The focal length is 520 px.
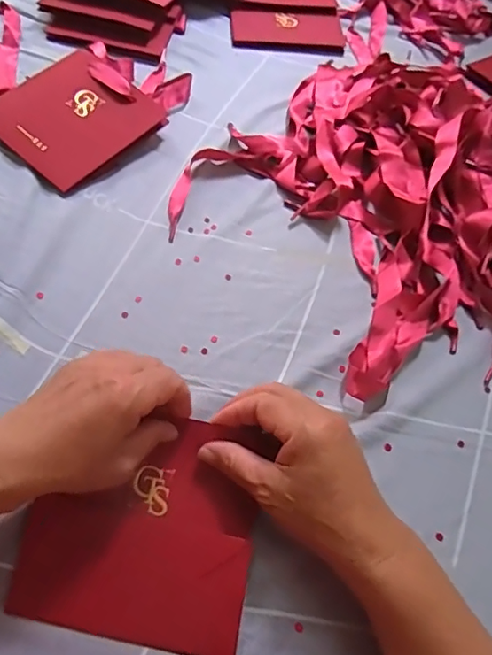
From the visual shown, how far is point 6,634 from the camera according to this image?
0.287 meters

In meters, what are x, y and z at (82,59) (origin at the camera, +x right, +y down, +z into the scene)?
(-0.175, -0.284, 0.531)

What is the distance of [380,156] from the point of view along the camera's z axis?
0.529 meters

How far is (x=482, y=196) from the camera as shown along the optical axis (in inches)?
20.71

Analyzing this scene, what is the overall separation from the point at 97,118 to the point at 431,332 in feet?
1.230

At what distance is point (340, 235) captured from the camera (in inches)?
19.83

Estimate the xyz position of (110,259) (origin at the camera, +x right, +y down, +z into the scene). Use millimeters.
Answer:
(-119, -59, 439)

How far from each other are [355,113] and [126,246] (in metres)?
0.293

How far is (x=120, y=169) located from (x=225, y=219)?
0.118 metres

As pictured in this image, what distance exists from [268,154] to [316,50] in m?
0.234

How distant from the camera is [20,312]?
1.294 ft

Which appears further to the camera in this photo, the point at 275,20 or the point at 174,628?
the point at 275,20

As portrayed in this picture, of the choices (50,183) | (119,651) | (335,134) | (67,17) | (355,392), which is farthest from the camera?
(67,17)

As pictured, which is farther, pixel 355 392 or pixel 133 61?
pixel 133 61

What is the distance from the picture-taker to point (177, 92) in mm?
557

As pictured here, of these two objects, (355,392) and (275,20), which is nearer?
(355,392)

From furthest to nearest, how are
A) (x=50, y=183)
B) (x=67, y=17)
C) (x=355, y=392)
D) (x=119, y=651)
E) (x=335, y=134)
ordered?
(x=67, y=17) → (x=335, y=134) → (x=50, y=183) → (x=355, y=392) → (x=119, y=651)

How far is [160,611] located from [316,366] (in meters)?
0.210

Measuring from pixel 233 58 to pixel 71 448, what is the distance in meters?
0.546

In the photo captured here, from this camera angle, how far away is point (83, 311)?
40.9 cm

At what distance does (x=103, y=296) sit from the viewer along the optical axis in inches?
16.50

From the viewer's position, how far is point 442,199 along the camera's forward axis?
538 mm

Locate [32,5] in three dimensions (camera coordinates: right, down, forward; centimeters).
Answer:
(-27.2, -41.0, 62.9)
